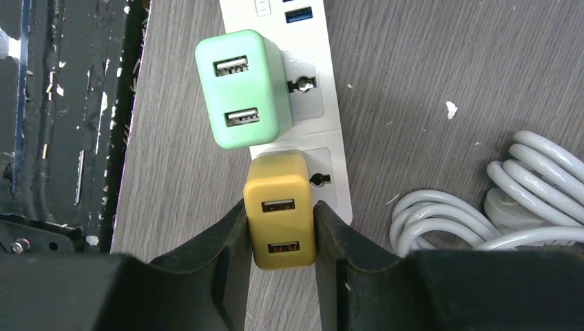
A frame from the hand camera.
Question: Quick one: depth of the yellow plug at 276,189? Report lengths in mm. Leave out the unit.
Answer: 111

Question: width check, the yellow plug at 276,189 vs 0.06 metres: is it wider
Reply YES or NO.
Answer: NO

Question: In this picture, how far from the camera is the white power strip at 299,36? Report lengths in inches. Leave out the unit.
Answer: 5.5

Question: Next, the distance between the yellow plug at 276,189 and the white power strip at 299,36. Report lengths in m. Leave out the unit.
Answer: 0.077

